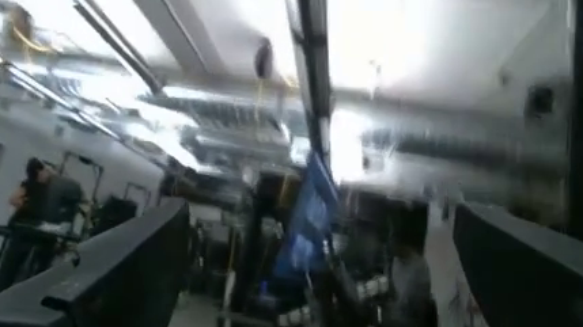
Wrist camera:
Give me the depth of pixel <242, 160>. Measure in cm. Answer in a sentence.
Measured from the camera, pixel <242, 160> is 556.9 centimeters away.

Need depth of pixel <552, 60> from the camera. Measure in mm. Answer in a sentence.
Along the camera's viewing axis, pixel <552, 60> is 3358 millimeters out.

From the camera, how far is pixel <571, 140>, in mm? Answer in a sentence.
In camera coordinates, pixel <571, 140> has a depth of 809 millimeters.

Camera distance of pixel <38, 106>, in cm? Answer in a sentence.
The range from the camera to pixel <38, 106> is 503.8 centimeters.

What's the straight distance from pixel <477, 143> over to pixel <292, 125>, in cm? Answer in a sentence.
The direct distance between pixel <477, 143> and pixel <292, 125> works out to 190.7 centimeters.

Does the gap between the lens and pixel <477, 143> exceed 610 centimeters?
No.

